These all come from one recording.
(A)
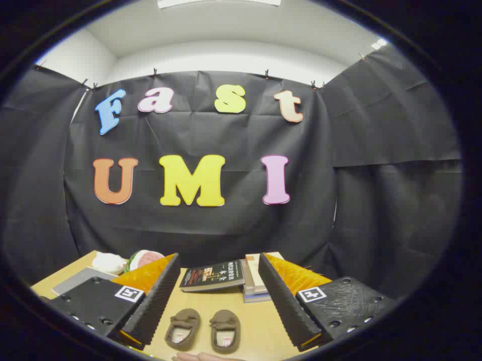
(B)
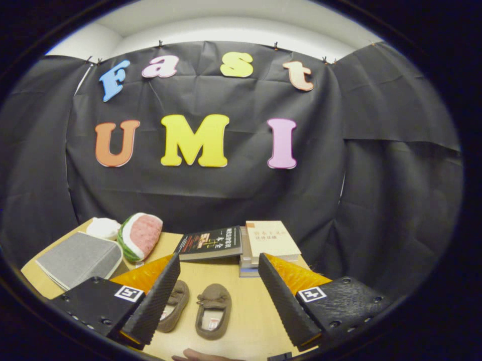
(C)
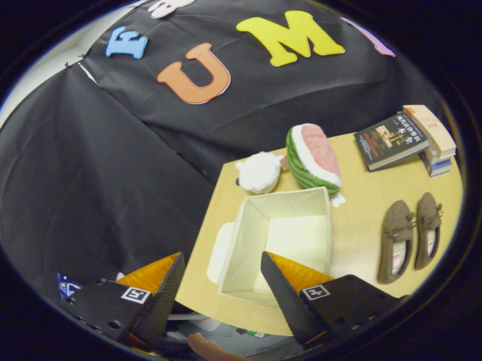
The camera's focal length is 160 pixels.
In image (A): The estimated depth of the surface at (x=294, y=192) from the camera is 910 mm.
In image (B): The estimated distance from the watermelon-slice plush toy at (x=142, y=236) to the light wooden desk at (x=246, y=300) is 462 mm.
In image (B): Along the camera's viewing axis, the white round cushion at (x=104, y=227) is 483 mm out.
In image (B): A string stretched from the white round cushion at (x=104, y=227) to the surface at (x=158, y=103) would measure 773 mm.
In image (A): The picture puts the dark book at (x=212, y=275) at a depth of 540 mm.
